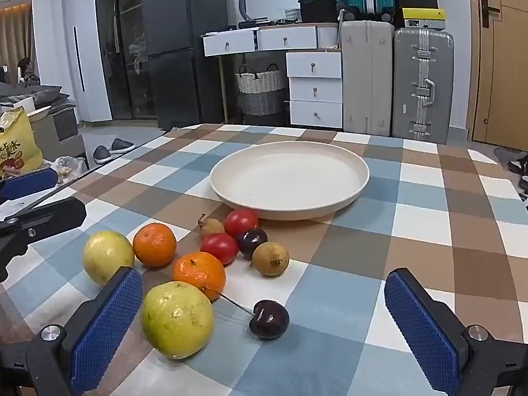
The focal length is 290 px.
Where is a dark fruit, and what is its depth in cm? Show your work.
Pixel: (256, 237)
Opposite edges: (241, 251), (262, 230)
Apparent span = sqrt((262 - 241)**2 + (251 - 230)**2) = 30 px
Real span ~ 2.6 cm
Distance = focal length * real span / apparent span = 290 * 2.6 / 30 = 25.1 cm
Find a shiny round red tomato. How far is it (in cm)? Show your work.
Pixel: (219, 246)
Opposite edges: (205, 237), (236, 256)
Apparent span = sqrt((236 - 205)**2 + (256 - 237)**2) = 36 px
Real span ~ 3.1 cm
Distance = focal length * real span / apparent span = 290 * 3.1 / 36 = 25.0 cm
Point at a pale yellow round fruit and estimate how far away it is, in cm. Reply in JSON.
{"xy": [177, 313], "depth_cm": 15.6}
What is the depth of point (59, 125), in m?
1.531
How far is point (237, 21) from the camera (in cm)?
217.3
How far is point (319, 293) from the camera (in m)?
0.218
